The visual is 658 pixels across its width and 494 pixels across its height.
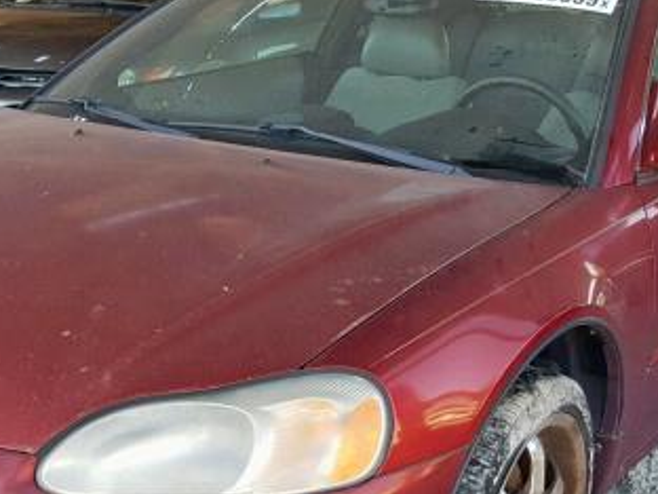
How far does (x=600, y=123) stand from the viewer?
280cm

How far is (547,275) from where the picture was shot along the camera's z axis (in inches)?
94.7

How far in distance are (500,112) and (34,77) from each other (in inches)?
168

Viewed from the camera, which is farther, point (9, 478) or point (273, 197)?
point (273, 197)

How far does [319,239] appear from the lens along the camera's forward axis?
236cm

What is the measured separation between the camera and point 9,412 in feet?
6.26

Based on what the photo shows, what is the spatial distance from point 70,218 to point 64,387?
571mm

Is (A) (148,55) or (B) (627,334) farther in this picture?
(A) (148,55)

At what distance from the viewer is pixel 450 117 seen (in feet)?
9.64

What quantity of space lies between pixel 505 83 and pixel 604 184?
15.7 inches

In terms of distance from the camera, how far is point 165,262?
7.45ft

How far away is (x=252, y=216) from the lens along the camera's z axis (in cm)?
246

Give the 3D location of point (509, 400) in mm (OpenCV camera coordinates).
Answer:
(325, 277, 2320)

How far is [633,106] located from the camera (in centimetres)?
283

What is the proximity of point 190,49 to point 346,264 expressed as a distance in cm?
129

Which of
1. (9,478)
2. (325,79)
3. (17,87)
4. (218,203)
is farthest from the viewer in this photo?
(17,87)

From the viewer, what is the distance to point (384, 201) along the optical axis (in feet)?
8.34

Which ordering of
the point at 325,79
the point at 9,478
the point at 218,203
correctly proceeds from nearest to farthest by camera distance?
1. the point at 9,478
2. the point at 218,203
3. the point at 325,79

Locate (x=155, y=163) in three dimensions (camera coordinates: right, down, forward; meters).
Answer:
(-0.37, -0.18, 2.74)

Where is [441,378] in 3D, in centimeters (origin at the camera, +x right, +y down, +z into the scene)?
(19, 22, 211)

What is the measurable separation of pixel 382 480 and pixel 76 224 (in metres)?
0.82

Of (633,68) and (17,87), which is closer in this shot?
(633,68)

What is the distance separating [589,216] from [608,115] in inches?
12.3
